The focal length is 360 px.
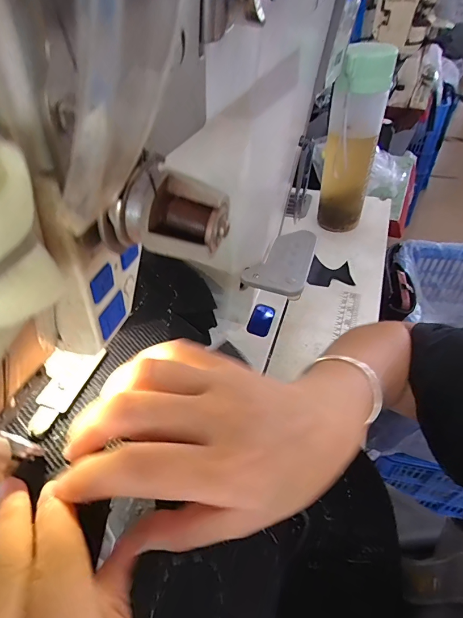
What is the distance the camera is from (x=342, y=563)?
0.279 metres

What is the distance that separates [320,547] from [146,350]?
0.723 ft

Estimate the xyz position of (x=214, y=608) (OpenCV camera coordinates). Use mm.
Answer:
(-9, 152, 185)

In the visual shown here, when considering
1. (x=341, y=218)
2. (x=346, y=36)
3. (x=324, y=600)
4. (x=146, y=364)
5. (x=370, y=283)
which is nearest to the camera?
(x=146, y=364)

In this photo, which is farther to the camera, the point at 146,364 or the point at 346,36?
the point at 346,36

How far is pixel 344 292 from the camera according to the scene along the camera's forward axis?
1.655ft

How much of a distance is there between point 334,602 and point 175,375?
0.759 ft

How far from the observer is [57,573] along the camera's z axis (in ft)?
0.389

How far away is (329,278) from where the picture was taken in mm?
525

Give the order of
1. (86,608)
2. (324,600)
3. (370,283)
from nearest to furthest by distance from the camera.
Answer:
(86,608) → (324,600) → (370,283)

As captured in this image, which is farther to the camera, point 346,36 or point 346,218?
point 346,218

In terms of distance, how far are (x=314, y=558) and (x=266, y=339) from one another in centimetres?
23.5

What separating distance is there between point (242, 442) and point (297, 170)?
35.9cm

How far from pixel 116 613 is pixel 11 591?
39mm

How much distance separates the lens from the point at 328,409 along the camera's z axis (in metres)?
0.197

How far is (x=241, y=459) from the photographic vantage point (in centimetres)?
14.8

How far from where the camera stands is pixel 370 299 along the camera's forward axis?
1.632ft

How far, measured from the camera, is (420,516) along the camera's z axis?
45.5cm

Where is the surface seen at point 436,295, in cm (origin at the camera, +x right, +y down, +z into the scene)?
(49.5, -3.2, 87.7)

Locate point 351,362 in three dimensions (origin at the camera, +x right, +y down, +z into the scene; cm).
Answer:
(8.6, 3.8, 26.1)

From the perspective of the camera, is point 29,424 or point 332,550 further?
point 332,550

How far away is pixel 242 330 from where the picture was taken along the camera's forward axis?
0.458m

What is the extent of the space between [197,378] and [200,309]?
7.83 inches
